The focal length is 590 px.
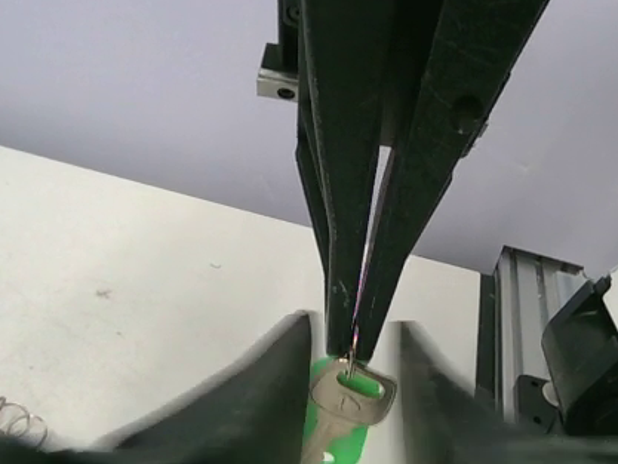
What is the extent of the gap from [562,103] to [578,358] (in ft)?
1.055

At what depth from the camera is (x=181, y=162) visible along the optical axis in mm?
702

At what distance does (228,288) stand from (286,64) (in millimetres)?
348

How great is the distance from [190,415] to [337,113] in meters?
0.085

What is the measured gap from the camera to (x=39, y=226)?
566mm

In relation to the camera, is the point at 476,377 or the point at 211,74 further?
the point at 211,74

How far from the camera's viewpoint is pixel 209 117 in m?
0.666

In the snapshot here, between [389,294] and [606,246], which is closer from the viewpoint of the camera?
[389,294]

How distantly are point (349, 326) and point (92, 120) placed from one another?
61.9 centimetres

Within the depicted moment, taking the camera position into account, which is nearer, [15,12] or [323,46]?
[323,46]

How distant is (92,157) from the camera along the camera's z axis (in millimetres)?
732

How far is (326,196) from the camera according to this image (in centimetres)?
15.6

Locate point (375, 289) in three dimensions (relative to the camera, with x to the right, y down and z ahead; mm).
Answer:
(19, 16, 163)

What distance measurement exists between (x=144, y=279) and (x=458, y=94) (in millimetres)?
427

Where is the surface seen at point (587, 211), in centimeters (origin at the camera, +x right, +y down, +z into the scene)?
(29.6, -2.3, 59.4)

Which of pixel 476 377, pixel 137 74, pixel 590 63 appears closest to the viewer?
pixel 476 377

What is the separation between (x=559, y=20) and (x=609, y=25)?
0.045 m

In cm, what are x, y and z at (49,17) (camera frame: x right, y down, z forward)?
(-27.3, -22.8, 66.0)

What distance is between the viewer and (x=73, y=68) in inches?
26.86

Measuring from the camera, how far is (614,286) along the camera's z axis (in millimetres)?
316

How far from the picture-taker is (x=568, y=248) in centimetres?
62.0

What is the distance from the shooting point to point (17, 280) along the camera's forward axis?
1.634 feet

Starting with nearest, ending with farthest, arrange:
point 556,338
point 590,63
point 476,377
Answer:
point 556,338 → point 476,377 → point 590,63
